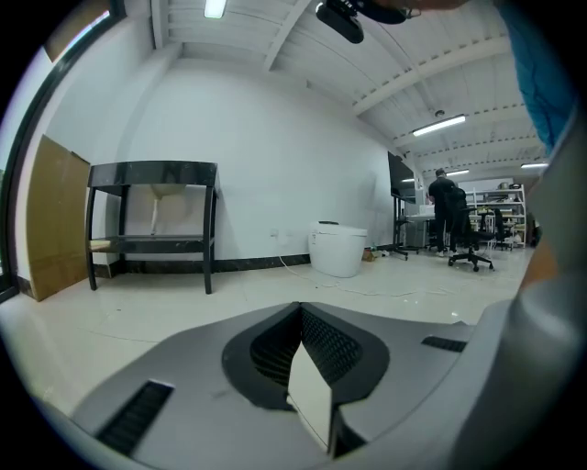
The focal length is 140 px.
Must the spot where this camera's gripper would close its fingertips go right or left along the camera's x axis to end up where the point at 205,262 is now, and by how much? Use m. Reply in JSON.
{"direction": "left", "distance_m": 0.617}

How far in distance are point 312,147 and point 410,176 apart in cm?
230.5

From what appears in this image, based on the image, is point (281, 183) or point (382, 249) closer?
point (281, 183)

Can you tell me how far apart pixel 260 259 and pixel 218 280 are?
1.694ft

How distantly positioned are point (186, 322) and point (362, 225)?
103.10 inches

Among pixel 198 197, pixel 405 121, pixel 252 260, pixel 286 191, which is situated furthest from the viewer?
pixel 405 121

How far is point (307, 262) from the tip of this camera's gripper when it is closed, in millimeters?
1749

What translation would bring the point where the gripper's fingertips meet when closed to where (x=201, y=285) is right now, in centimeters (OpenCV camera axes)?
(-76.7, 37.7, 82.4)

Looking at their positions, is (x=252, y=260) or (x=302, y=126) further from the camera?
(x=302, y=126)

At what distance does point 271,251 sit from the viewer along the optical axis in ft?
5.189

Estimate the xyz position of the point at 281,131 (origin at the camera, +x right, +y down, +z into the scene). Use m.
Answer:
(-0.202, -1.286, 1.549)

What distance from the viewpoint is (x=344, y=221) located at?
2.135 m

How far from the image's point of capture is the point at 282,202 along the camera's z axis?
5.323 feet

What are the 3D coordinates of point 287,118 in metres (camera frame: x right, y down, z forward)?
(-0.127, -1.538, 1.578)

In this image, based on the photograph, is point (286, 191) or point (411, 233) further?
point (411, 233)

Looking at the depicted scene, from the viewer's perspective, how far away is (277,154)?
1550 mm

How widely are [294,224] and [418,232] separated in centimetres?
348.3

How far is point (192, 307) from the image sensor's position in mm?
638

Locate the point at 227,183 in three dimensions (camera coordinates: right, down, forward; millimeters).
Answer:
(-727, -508, 1312)

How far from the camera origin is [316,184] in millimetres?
1844

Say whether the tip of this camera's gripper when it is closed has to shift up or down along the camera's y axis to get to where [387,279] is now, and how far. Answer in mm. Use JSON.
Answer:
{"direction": "down", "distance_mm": 405}

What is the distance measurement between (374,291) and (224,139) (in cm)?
205.1

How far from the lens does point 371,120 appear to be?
2522mm

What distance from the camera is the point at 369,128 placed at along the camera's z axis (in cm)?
251.4

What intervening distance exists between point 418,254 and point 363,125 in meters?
2.986

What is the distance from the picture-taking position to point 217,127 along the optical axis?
1.198m

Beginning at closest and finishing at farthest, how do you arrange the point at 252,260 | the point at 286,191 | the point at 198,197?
the point at 198,197, the point at 252,260, the point at 286,191
